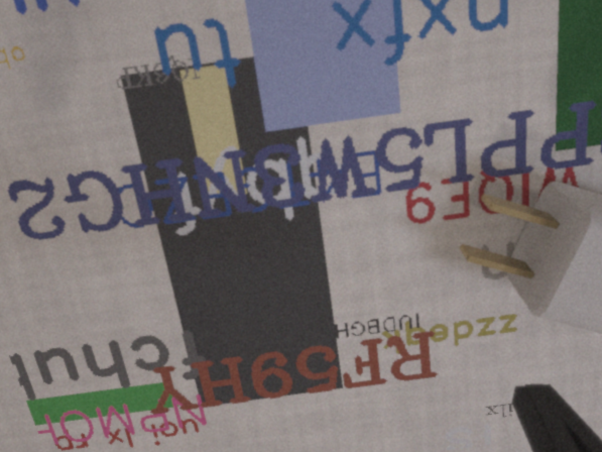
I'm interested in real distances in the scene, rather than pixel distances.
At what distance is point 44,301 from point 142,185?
4.0 cm

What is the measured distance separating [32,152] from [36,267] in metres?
0.03

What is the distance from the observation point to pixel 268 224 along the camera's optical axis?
151mm

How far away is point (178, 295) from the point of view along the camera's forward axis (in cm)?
15.8

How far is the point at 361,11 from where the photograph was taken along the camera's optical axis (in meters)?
0.13

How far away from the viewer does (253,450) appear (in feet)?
0.58

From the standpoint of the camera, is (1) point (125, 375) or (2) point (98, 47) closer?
(2) point (98, 47)

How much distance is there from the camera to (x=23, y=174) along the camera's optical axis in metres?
0.14

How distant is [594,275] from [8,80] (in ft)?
0.43

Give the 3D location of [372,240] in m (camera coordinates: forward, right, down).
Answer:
(0.154, 0.017, 0.004)

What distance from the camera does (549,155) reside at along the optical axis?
147 mm

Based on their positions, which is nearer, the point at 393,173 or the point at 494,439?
the point at 393,173

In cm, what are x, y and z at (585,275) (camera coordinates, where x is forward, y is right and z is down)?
(13.2, 6.0, 1.0)

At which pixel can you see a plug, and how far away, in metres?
(570, 258), 0.131 metres

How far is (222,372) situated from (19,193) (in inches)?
2.64

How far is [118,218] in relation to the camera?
150mm

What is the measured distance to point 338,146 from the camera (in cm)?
14.4
